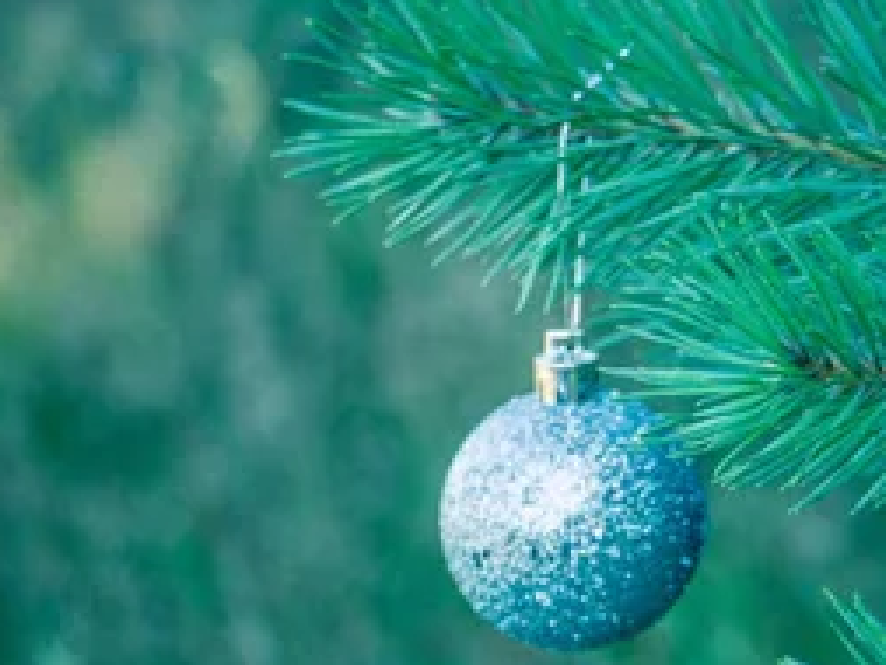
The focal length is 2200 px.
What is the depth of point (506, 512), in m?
0.498
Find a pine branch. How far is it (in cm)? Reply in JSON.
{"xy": [765, 131], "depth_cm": 46.5}
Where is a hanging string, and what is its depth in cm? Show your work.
Location: (565, 201)
Endpoints: (572, 337), (593, 71)
Apparent span = sqrt((593 - 572)**2 + (337 - 71)**2) = 267 px
Real span ~ 6.0 cm
Distance = focal length * real span / apparent span = 2200 * 6.0 / 267 = 49.4 cm
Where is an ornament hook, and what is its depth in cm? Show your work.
Location: (569, 341)
Endpoints: (562, 404), (593, 71)
Apparent span = sqrt((593 - 562)**2 + (404 - 71)**2) = 334 px
Real span ~ 7.8 cm
Distance = focal length * real span / apparent span = 2200 * 7.8 / 334 = 51.4 cm
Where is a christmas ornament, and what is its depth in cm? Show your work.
Location: (572, 491)
Endpoints: (572, 645), (579, 92)
Apparent span = sqrt((579 - 572)**2 + (645 - 92)**2) = 553 px
Real span ~ 12.6 cm
Distance = focal length * real span / apparent span = 2200 * 12.6 / 553 = 50.1 cm
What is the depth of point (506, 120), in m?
0.460
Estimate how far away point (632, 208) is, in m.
0.471
